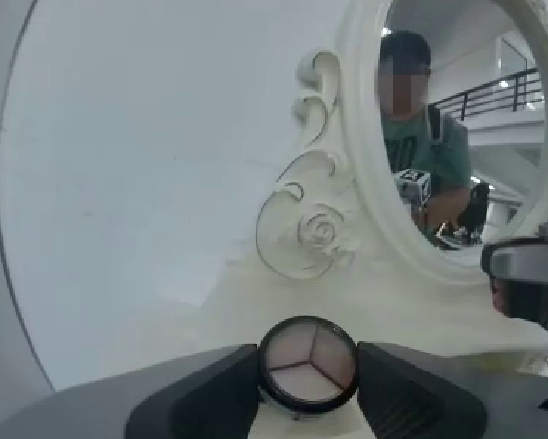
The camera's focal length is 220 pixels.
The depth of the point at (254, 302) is 320mm.
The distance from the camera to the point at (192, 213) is 313mm.
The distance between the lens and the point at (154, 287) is 345mm.
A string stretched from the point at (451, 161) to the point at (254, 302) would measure 384mm.
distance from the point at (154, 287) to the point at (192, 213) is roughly 147mm
